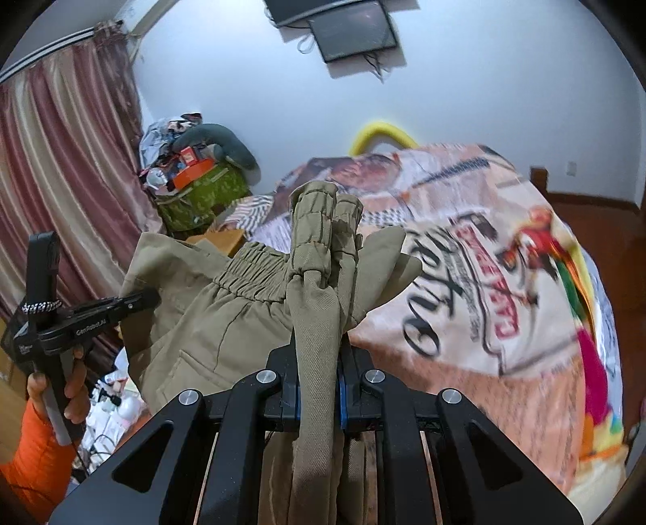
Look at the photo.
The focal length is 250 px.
(1) how far apart the bed at 485,283 and the surface at 371,374
(in mm) Just the number.
Solution: 311
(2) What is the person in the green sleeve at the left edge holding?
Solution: The sleeve is orange; the hand holds a black device.
(3) Looking at this photo, is the bed at 485,283 or the surface at 323,376 farther from where the picture was taken?
Solution: bed at 485,283
(4) The surface at 321,125 — depth? (in mm) Just the number.
Solution: 1285
(5) Which of the surface at 371,374 and the surface at 135,299 is the camera farther from?
Solution: surface at 135,299
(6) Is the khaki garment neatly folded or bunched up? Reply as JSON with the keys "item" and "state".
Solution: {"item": "khaki garment", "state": "bunched up"}
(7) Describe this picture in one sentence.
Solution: A black two-fingered gripper holds a bunched-up khaki garment in front of a bed with a colourful printed cover, in a room with striped curtains and a cluttered pile of things in the corner.
